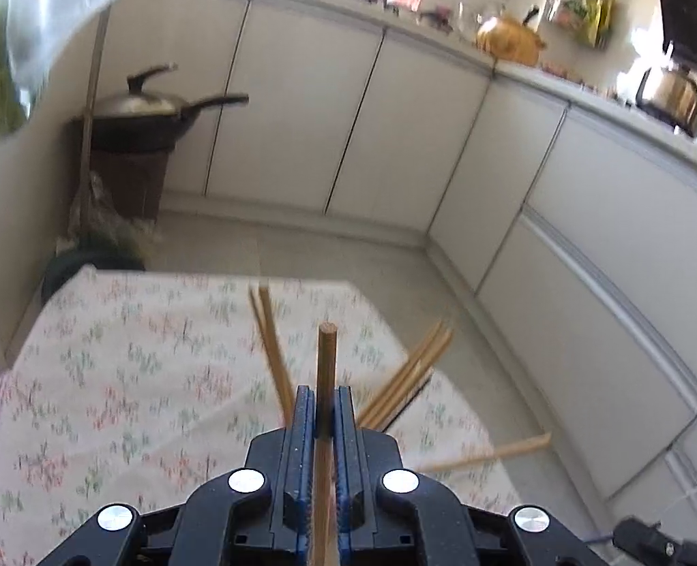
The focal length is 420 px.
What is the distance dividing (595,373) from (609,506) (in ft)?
1.003

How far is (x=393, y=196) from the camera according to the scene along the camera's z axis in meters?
1.439

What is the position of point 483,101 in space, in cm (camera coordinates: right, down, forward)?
(46.0, -61.3, 128.0)

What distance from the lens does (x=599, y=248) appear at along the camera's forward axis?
0.843 m

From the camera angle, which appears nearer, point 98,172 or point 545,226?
point 98,172

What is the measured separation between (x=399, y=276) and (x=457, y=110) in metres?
0.597

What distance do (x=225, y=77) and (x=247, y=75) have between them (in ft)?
0.205

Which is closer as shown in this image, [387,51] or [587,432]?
[587,432]

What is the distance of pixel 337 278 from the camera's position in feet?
4.186

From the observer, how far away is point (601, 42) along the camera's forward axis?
131.6cm

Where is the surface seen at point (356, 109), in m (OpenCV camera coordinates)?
(0.028, -0.534, 1.217)

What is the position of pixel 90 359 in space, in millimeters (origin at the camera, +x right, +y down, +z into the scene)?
(-300, 88, 419)

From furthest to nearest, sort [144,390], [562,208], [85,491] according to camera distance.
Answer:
[562,208]
[144,390]
[85,491]

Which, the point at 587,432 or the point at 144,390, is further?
the point at 587,432

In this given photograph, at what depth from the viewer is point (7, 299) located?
625 mm

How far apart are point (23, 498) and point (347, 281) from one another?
1.074 meters

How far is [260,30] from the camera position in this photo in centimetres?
100.1

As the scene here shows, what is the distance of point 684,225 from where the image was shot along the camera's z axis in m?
0.630

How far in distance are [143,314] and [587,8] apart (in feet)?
6.118

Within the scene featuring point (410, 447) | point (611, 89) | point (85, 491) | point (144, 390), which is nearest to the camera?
point (85, 491)

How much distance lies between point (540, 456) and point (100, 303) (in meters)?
0.983

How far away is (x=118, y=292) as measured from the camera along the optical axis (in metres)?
0.527

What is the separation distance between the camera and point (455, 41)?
44.67 inches
